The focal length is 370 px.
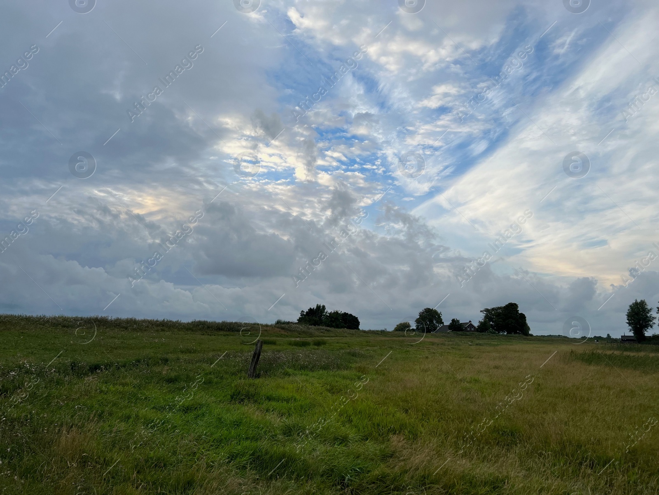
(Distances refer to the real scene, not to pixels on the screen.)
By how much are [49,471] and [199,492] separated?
246cm

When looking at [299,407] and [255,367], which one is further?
[255,367]

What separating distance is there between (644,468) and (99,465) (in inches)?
437

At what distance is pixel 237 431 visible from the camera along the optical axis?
28.8 ft

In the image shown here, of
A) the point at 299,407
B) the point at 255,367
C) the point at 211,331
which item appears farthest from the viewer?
the point at 211,331

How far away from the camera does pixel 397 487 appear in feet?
22.7

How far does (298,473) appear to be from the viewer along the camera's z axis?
7.07m

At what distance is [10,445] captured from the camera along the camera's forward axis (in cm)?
644

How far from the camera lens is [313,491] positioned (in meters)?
6.42

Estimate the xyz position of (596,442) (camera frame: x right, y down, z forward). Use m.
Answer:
(6.67, 4.86, 9.25)

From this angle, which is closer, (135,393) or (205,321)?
(135,393)

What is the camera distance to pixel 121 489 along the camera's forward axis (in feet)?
18.6

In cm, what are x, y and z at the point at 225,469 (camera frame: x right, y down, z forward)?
(-193, 410, 685)

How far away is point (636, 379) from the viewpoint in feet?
60.0

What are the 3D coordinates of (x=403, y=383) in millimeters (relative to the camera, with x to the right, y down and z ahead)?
(3071, 5637, 15383)

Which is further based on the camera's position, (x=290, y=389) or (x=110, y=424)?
(x=290, y=389)

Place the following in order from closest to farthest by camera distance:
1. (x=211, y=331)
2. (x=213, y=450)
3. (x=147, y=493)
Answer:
1. (x=147, y=493)
2. (x=213, y=450)
3. (x=211, y=331)

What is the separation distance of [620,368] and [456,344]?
3019cm

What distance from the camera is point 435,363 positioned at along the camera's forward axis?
24.1 m

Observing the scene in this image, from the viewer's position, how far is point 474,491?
6.82 metres

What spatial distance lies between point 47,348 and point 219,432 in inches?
724

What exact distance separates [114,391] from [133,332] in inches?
1042

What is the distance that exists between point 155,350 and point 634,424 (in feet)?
78.5
